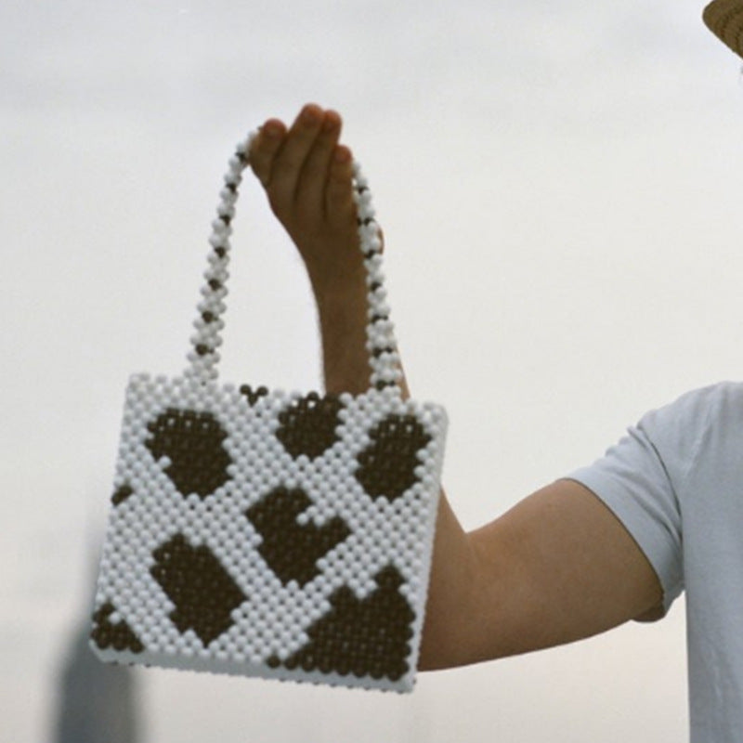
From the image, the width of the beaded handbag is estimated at 0.2 metres.
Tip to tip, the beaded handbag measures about 0.4 metres.
